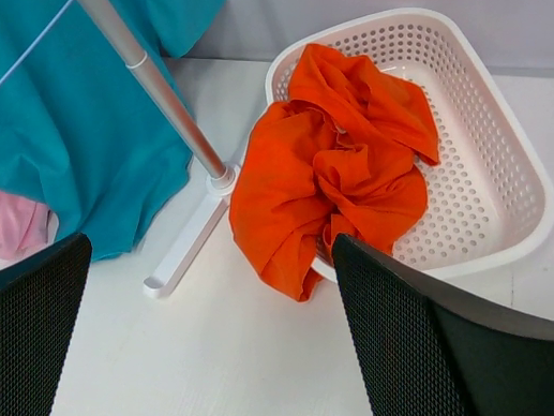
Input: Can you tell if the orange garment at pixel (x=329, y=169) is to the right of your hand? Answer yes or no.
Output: Yes.
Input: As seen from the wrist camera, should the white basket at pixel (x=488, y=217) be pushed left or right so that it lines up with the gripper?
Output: Left.
